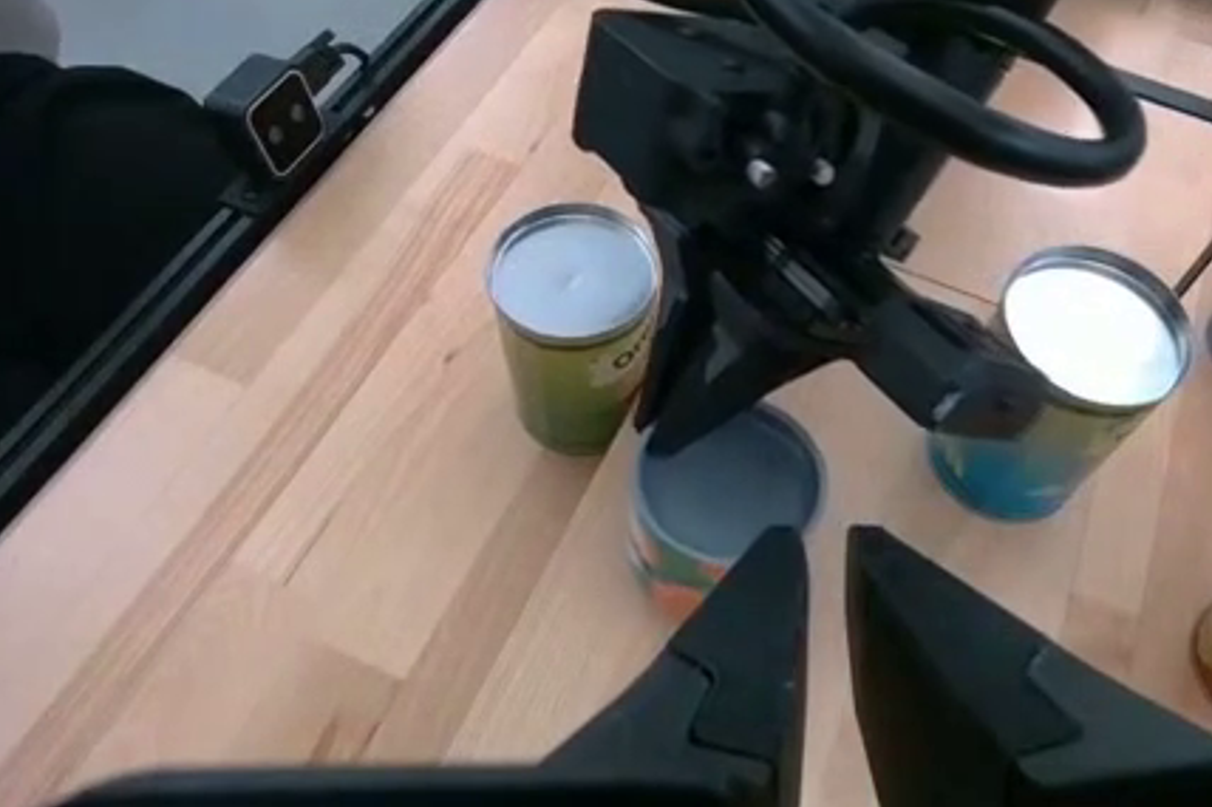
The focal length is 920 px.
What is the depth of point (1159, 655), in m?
0.409
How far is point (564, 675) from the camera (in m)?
0.337
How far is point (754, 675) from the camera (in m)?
0.069
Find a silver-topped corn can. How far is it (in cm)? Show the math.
Pixel: (1091, 318)
Endpoints: (991, 325), (1115, 445)
Span in the image = √((1115 - 991)² + (445 - 325)²) = 173 px
Physical span ≈ 6.0 cm
Distance = focal length · physical span / span in the image = 920 · 6.0 / 173 = 31.9 cm
